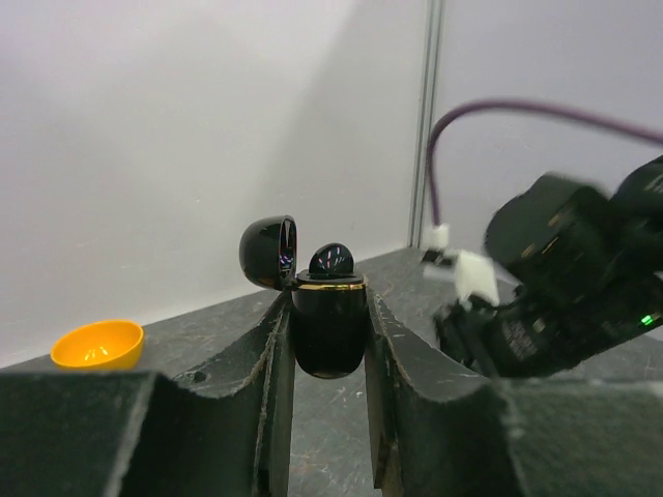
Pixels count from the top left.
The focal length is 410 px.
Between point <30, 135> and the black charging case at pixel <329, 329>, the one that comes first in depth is the black charging case at pixel <329, 329>.
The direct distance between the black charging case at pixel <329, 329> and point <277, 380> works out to 33 millimeters.
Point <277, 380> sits 87 millimeters from the camera.
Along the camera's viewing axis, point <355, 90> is 874 millimeters out.
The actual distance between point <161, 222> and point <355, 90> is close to 486 millimeters.
